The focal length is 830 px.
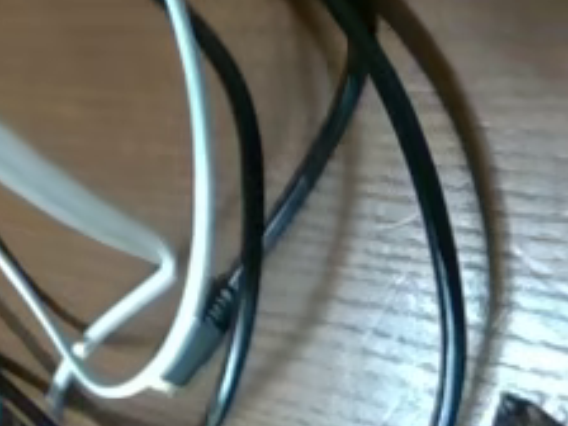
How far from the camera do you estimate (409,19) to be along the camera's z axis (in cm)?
15.1

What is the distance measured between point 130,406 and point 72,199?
5.7 cm

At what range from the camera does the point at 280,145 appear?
0.563ft

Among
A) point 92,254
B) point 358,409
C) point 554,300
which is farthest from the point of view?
point 92,254

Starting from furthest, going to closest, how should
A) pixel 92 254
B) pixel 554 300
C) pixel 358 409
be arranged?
pixel 92 254 > pixel 358 409 > pixel 554 300

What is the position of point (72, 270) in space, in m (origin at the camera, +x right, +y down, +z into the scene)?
(-0.055, 0.015, 0.211)

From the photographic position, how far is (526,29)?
0.143m

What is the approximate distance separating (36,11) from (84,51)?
17mm

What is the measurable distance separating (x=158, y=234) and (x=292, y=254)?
1.43 inches

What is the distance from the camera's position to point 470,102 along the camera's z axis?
0.494 ft

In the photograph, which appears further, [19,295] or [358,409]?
[19,295]

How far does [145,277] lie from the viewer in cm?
20.0

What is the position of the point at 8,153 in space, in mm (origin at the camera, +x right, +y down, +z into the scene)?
(-72, -16, 211)

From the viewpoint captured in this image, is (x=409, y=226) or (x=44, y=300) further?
(x=44, y=300)

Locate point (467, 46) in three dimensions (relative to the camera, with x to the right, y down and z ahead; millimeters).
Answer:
(32, -30, 148)

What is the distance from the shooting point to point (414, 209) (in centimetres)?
16.1

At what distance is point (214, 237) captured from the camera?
186mm

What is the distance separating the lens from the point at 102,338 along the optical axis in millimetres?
213

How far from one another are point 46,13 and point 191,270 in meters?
0.071

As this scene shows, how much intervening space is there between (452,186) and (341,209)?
0.079 feet

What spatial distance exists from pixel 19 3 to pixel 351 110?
9.1 cm

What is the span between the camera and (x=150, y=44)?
181 mm

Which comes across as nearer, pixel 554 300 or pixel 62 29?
pixel 554 300
